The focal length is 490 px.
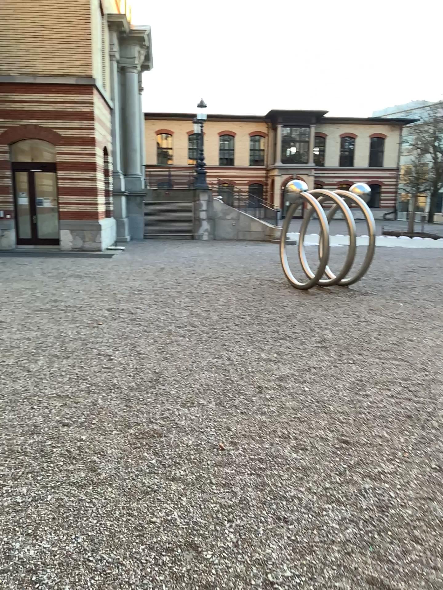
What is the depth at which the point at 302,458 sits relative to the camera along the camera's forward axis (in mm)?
3230

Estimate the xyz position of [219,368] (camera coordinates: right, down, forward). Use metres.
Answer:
(-0.01, 0.79, 4.82)

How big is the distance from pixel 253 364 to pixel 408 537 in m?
2.59

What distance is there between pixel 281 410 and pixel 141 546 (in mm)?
1837

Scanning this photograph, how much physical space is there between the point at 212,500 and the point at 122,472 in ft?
2.00

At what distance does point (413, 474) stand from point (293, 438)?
0.82 m

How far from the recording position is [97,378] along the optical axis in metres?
4.52

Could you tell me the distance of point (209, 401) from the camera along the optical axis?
13.5ft

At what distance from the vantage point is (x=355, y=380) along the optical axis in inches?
183

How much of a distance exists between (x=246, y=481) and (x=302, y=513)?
405 millimetres

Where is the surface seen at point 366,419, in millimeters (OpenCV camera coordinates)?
(1150, 1030, 3848)

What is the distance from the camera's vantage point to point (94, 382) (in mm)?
4406

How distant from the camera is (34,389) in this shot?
420 centimetres

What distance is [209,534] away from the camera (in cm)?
247

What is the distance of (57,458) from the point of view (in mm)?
3115

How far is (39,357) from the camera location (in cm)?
496

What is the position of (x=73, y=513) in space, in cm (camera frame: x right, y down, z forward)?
(-78, 120, 259)
